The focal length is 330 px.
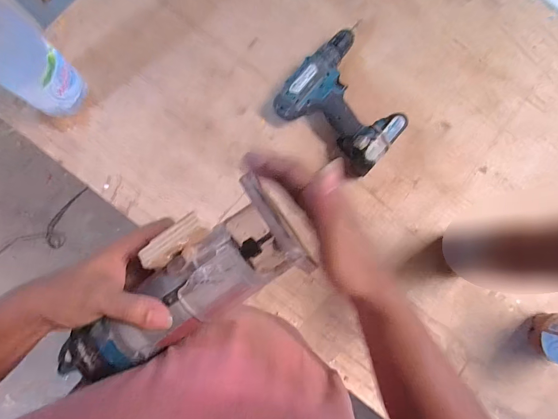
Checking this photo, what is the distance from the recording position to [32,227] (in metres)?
1.334

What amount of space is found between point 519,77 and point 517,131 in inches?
4.39

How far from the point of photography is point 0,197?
4.404ft

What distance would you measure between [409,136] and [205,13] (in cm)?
43.5

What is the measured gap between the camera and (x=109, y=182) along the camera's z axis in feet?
1.860

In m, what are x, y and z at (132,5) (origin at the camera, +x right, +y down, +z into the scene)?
(-0.258, -0.361, 0.596)

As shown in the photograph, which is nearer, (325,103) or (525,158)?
(325,103)

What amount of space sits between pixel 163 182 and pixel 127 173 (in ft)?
0.202

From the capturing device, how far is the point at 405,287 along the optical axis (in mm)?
570

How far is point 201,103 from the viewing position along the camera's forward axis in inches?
23.10

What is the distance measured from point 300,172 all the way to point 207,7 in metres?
0.344

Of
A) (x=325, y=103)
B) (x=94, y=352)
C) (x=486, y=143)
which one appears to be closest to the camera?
(x=94, y=352)

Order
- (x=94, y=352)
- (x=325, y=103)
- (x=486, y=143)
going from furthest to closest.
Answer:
(x=486, y=143) → (x=325, y=103) → (x=94, y=352)

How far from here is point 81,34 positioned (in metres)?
0.581

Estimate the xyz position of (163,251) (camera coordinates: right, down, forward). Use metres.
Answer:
(-0.096, 0.035, 0.276)

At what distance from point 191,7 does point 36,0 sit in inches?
39.55

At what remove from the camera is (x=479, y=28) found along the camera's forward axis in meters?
0.653

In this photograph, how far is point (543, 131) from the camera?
0.631 meters

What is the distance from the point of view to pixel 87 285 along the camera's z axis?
278 millimetres

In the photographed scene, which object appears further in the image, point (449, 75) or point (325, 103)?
point (449, 75)

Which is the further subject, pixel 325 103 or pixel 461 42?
pixel 461 42

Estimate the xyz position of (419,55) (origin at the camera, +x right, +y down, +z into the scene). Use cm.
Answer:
(27.4, -29.9, 63.9)

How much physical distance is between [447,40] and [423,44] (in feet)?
0.183
